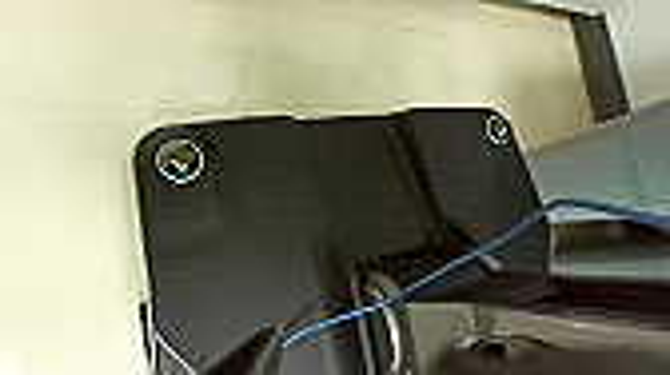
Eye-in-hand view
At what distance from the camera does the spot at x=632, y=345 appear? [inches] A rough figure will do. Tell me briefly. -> 8 inches from the camera.
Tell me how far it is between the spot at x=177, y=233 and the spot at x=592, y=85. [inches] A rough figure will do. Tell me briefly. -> Just about 56 inches.
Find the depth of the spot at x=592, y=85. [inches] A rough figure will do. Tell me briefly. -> Close to 50 inches.
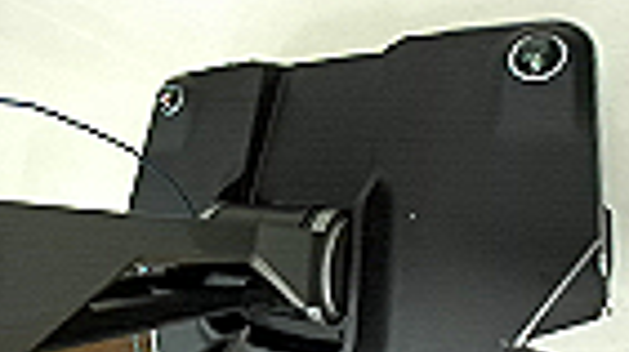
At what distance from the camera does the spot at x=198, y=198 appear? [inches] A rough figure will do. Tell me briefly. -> 23 inches from the camera.
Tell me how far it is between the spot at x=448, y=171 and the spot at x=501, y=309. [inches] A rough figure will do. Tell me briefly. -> Just about 6 inches.
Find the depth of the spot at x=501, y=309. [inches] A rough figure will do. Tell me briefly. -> Close to 16 inches.
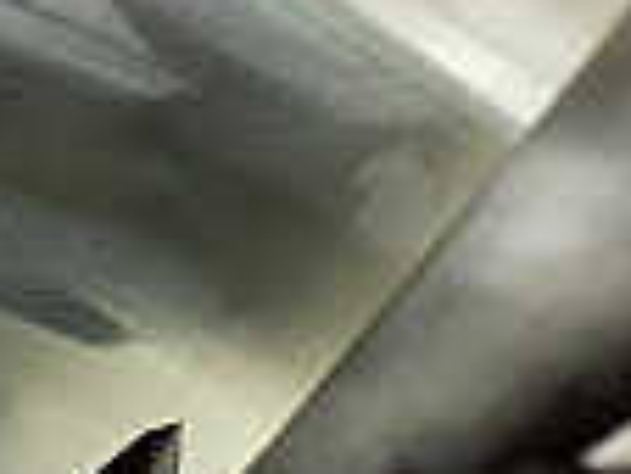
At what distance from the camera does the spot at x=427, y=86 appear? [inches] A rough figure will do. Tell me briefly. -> 5 inches from the camera.
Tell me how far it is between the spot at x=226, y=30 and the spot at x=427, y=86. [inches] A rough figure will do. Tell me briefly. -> Just about 2 inches.
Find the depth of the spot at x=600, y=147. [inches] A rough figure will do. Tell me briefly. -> Close to 4 inches.
